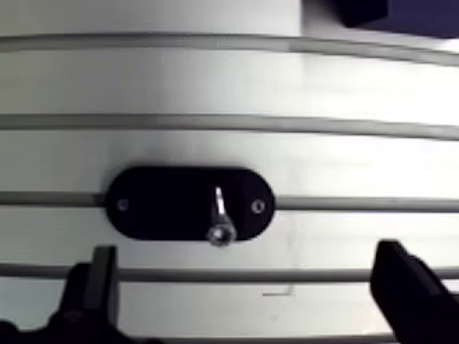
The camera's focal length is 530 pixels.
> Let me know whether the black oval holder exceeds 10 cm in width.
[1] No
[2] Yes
1
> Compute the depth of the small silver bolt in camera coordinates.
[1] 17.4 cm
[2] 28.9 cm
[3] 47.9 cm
2
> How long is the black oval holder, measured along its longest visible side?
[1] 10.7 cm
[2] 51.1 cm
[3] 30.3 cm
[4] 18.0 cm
1
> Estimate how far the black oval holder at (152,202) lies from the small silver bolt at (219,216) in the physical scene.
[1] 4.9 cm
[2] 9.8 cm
1
